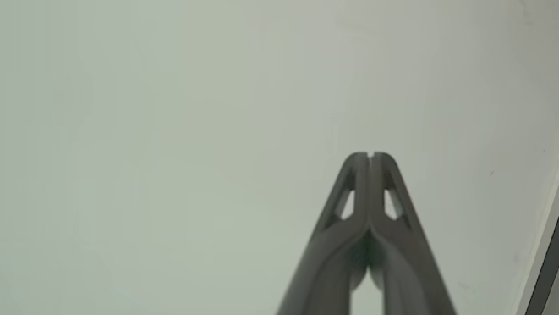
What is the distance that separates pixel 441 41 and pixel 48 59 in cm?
60.6

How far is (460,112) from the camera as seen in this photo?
65.0cm

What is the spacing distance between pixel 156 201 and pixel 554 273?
2.630 feet

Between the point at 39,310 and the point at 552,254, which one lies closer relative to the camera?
the point at 552,254

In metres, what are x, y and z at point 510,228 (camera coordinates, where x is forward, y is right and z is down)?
(0.740, 0.446, 0.142)

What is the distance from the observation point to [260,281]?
2.848 feet

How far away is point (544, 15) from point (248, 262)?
69.4 cm

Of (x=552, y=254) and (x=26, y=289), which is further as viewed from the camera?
(x=26, y=289)

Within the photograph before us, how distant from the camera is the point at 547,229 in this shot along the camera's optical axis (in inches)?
28.51

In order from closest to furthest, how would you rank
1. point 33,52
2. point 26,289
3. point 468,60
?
point 468,60 → point 33,52 → point 26,289

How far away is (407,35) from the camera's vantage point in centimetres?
60.9

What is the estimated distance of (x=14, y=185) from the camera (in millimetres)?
822

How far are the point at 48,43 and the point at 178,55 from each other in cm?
19.0

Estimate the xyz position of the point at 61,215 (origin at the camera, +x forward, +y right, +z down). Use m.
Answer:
(0.842, -0.385, 0.102)

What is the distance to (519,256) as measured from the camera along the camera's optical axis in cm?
76.8

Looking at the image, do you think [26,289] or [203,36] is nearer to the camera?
[203,36]

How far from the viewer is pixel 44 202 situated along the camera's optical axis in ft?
2.732

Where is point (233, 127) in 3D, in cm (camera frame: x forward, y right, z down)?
(72.1, -7.4, -5.1)

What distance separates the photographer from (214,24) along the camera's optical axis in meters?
0.647

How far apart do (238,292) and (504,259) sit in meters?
0.549

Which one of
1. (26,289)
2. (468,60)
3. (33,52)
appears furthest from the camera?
(26,289)

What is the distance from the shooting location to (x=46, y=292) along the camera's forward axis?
3.068 ft

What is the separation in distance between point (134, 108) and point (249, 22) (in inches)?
9.43
